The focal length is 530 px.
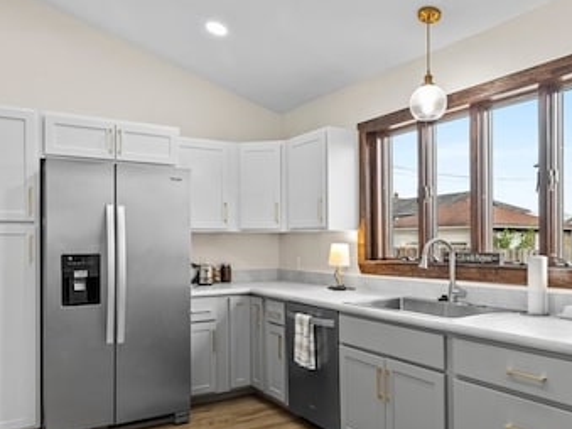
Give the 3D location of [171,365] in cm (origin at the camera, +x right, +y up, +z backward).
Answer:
(-79, -104, -358)

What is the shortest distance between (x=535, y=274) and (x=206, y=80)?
3.28 meters

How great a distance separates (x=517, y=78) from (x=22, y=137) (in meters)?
2.97

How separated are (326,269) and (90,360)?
2.02m

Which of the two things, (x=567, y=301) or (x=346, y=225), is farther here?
(x=346, y=225)

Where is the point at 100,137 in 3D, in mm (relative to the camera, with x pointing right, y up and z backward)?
(-1238, 506, -3550)

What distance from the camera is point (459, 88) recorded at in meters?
3.30

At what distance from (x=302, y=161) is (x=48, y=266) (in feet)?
6.73

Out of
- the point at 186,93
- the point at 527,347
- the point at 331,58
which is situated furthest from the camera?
the point at 186,93

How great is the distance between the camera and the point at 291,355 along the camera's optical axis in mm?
3619

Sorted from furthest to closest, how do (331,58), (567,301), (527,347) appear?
(331,58)
(567,301)
(527,347)

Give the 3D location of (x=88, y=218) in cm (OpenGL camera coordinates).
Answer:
(-125, -3, -335)

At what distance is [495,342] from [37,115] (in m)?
2.95

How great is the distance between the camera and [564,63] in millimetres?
2734

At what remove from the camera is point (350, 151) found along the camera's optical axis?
417 cm

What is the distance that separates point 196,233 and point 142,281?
1251 mm

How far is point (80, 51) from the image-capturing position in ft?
14.1

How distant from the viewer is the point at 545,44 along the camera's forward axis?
111 inches

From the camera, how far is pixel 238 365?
4060mm

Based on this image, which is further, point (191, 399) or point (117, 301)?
point (191, 399)

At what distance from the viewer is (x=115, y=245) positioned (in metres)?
3.38

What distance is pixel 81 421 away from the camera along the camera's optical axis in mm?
3270

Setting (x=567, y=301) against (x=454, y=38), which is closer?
(x=567, y=301)
